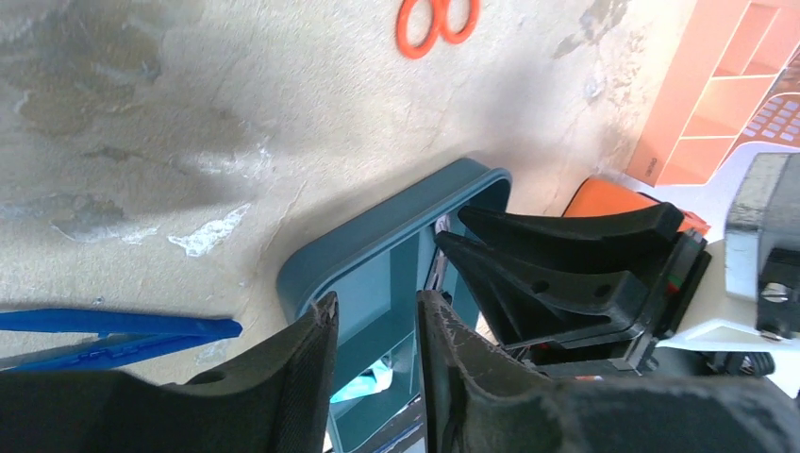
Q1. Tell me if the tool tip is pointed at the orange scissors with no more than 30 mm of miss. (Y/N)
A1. N

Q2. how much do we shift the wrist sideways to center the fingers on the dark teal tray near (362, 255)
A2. left 12 mm

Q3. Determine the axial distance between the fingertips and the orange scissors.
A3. 94 mm

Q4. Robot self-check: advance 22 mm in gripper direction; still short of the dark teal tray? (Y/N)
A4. Y

